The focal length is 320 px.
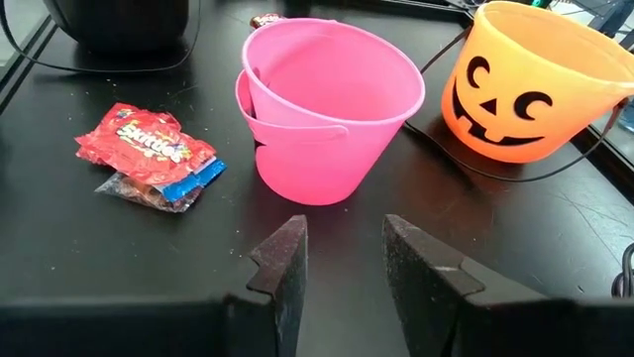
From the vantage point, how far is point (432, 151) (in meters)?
0.390

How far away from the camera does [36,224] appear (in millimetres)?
239

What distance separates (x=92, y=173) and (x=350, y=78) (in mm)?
251

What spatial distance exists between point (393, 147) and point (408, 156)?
0.066 feet

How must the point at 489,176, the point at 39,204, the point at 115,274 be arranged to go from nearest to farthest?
the point at 115,274 < the point at 39,204 < the point at 489,176

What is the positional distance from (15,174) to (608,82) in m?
0.515

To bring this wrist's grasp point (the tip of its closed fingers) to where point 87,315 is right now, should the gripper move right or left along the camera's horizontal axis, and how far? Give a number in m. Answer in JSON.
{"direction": "left", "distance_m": 0.035}

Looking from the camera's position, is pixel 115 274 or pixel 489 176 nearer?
pixel 115 274

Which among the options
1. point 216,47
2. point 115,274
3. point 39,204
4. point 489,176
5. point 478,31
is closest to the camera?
point 115,274

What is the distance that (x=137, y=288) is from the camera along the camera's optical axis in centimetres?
22.4

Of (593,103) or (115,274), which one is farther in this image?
(593,103)

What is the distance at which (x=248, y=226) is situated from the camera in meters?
0.274

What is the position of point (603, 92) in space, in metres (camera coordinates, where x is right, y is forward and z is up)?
(0.261, 0.289, 0.076)

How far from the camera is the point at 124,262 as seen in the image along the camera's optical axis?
0.766ft

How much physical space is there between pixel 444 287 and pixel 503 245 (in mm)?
298

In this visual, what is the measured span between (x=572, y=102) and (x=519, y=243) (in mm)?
143

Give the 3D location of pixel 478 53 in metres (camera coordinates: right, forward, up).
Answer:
(0.172, 0.338, 0.131)

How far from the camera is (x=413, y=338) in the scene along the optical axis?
0.271 ft

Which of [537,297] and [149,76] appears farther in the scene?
[149,76]

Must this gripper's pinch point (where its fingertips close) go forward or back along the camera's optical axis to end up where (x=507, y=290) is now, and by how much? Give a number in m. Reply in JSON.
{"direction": "back", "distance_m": 0.049}

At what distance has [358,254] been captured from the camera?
27.7 cm

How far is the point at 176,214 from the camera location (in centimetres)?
26.7

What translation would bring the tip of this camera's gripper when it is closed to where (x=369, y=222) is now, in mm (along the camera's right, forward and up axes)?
(38, 192, -25)

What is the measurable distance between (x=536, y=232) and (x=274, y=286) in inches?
14.41

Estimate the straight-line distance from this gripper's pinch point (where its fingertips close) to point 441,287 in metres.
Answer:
0.045

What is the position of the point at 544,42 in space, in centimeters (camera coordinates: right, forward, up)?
(28.9, 40.4, 17.0)

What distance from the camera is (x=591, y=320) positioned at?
1.42 inches
